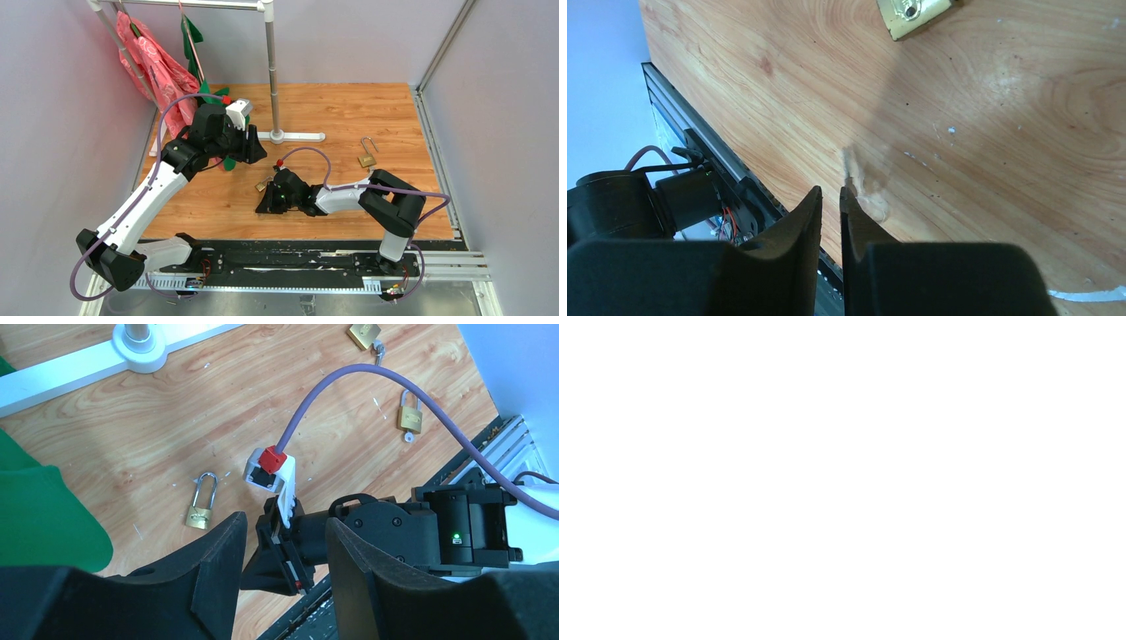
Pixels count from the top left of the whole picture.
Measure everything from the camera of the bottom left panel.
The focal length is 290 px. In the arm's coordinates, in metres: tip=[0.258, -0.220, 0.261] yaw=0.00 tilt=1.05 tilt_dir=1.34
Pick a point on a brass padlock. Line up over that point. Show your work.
Brass padlock: at (200, 505)
Where the gripper would land: (215, 519)
Error right in the image ≈ -0.021 m
Error up in the image ≈ 0.019 m
Image right, in the arm's axes = (cos(yaw), sin(yaw)) = (cos(0.00), sin(0.00)) = (1.000, 0.000)
Image up, in the arm's axes = (-sin(yaw), cos(yaw)) = (0.000, 1.000)
Move = error right × image right + error up × image up = -0.021 × (1.000, 0.000) + 0.019 × (0.000, 1.000) = (-0.021, 0.019) m
New position = tip + move = (0.258, -0.220) + (-0.021, 0.019) = (0.237, -0.201) m
Length of the move = √((-0.021)² + 0.019²) = 0.028 m
Lined up to begin with (within 0.02 m)? 0.028 ≥ 0.02, so no
